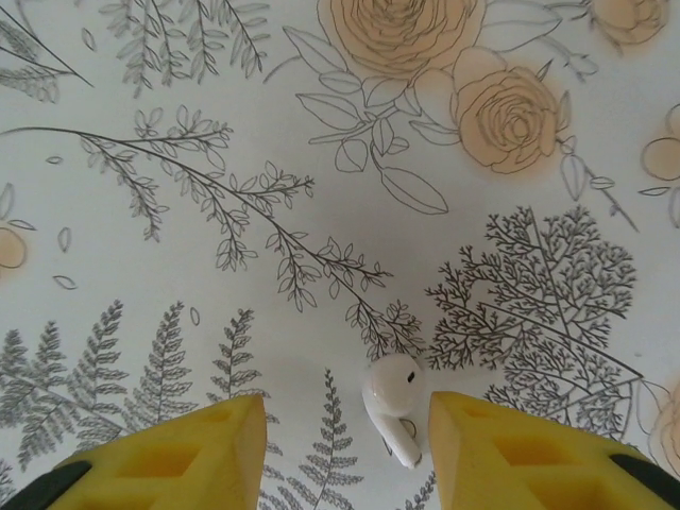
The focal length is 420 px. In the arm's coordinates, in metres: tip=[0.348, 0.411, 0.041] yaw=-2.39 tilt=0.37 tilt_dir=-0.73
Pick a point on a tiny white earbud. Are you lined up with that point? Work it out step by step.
Tiny white earbud: pixel (393, 383)
Spot straight below the gripper: (350, 374)
Error right in the picture ≈ 0.011 m
Error up in the picture ≈ -0.002 m
Picture right, in the arm's axes = (cos(yaw), sin(yaw)) = (cos(-2.39), sin(-2.39)) = (-0.731, -0.683)
Picture up, in the arm's axes = (-sin(yaw), cos(yaw)) = (0.683, -0.731)
Move = error right · picture right + error up · picture up = 0.011 · (-0.731, -0.683) + (-0.002) · (0.683, -0.731) = (-0.009, -0.006) m
New position = tip + move = (0.348, 0.411) + (-0.009, -0.006) = (0.339, 0.405) m
Distance to move = √((-0.009)² + (-0.006)²) = 0.011 m
Lined up (within 0.02 m)? 0.011 < 0.02, so yes
